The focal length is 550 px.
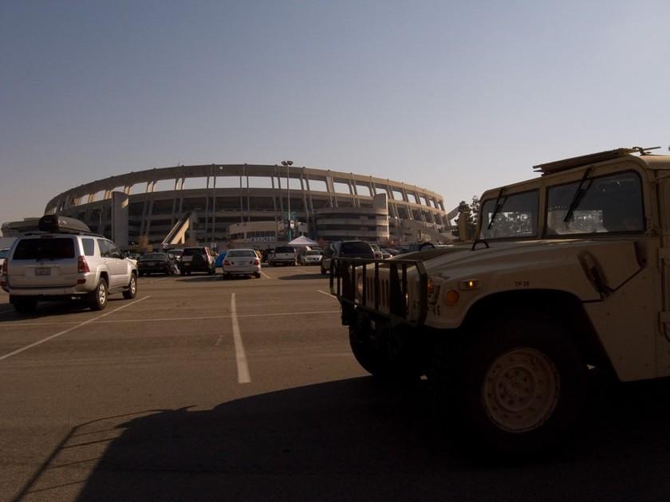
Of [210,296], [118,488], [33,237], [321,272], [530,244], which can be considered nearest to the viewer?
[118,488]

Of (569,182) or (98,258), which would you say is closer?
(569,182)

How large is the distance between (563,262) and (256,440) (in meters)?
2.63

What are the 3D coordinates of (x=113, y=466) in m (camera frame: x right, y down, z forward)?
(-1.53, 1.49, 3.78)

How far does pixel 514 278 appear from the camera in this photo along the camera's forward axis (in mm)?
3566

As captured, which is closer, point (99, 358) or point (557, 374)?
point (557, 374)

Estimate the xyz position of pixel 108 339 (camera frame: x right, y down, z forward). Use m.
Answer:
(-3.77, 1.48, 9.10)

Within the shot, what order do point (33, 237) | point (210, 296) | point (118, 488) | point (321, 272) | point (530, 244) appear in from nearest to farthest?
point (118, 488)
point (530, 244)
point (33, 237)
point (210, 296)
point (321, 272)

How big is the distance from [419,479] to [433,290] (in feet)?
3.95

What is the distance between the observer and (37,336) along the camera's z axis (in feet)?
31.5

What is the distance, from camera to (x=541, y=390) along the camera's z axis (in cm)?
369

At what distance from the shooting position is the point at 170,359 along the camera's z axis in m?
7.40

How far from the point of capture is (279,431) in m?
4.45

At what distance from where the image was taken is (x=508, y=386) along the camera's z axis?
12.0ft

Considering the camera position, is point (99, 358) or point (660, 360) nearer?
point (660, 360)

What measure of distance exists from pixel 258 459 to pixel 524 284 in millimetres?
2197

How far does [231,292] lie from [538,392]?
15.5 meters

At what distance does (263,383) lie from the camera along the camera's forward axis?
19.8ft

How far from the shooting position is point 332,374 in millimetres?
6348

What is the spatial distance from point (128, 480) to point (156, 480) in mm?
185

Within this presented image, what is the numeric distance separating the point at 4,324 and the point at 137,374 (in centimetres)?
649

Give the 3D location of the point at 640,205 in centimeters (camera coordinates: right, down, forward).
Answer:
(219, -33, 392)

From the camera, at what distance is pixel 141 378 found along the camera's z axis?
639cm
